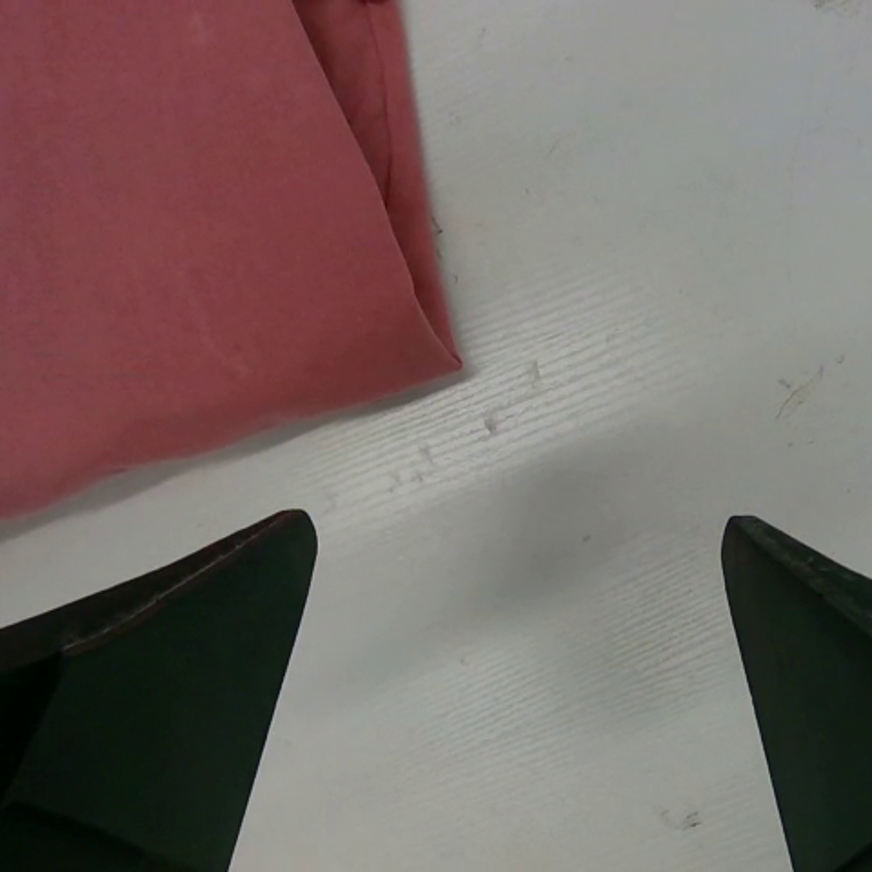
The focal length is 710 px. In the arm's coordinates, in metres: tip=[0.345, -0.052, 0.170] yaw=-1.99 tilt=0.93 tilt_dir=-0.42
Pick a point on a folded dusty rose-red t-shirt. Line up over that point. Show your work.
Folded dusty rose-red t-shirt: at (169, 237)
Going straight down, the gripper lands at: (531, 503)
Gap right in the image ≈ -0.125 m
Gap up in the image ≈ 0.093 m
Image right, in the arm's axes = (cos(yaw), sin(yaw)) = (cos(-1.99), sin(-1.99)) = (-0.407, -0.913)
Image up, in the arm's axes = (-sin(yaw), cos(yaw)) = (0.913, -0.407)
Move = gap right · image right + gap up · image up = -0.125 · (-0.407, -0.913) + 0.093 · (0.913, -0.407) = (0.136, 0.076) m
Target = tip + move = (0.345, -0.052) + (0.136, 0.076) = (0.481, 0.024) m
Distance to move = √(0.136² + 0.076²) = 0.156 m
Lined up before moving (within 0.02 m)? 0.156 ≥ 0.02, so no
